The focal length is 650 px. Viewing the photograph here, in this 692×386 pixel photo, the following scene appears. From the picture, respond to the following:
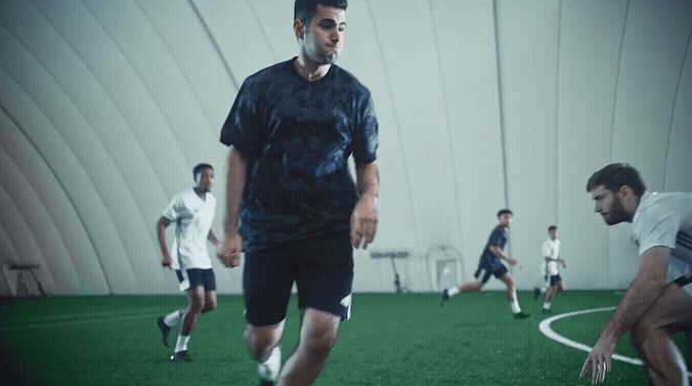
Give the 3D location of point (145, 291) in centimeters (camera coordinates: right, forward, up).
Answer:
(-829, 2711, -407)

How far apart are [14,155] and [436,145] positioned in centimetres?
1719

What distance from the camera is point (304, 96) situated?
3.43m

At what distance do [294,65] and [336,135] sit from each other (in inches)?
19.7

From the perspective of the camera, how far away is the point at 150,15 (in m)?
20.0

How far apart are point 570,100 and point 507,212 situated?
851 centimetres

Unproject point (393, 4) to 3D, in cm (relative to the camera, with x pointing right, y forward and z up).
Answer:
(141, 1936, 557)

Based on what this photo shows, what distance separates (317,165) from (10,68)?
2333 centimetres

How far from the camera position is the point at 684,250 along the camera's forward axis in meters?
4.12

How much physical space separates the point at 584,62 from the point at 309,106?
18366mm

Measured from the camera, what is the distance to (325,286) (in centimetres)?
339

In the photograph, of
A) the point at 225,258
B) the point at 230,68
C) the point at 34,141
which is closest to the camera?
the point at 225,258

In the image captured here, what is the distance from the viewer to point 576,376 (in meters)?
5.85

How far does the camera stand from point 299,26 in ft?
11.7

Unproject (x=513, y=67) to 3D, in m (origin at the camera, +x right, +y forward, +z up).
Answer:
(5.14, 20.11, 3.87)

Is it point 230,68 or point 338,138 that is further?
point 230,68

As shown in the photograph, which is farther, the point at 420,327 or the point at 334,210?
the point at 420,327

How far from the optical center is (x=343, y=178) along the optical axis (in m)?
3.51

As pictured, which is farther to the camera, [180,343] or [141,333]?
[141,333]

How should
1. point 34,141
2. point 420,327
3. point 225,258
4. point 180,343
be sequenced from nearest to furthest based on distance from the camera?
point 225,258
point 180,343
point 420,327
point 34,141

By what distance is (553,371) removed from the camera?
615 centimetres

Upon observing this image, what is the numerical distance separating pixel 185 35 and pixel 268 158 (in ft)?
59.4

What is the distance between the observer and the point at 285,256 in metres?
3.44
